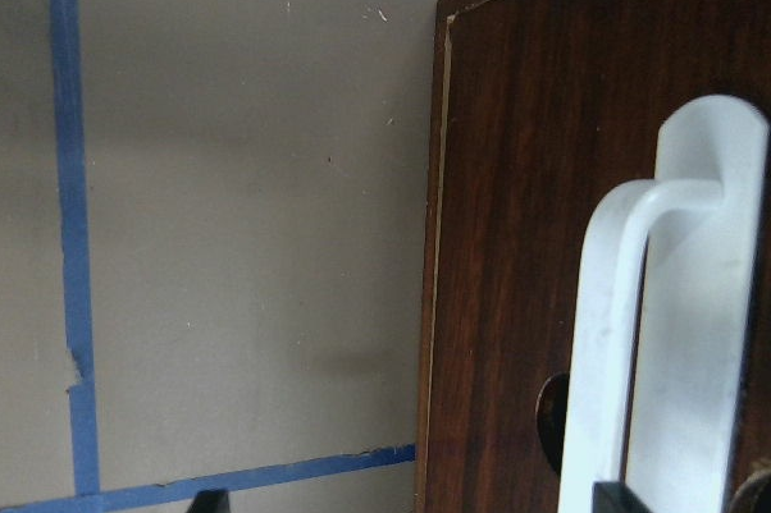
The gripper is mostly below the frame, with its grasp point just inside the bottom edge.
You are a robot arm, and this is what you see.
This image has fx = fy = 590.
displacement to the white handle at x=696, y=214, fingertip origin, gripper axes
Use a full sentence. The three-part move needed to put the fingertips on the white handle at x=696, y=214 is 71mm to the right, 76mm up and 5mm back.
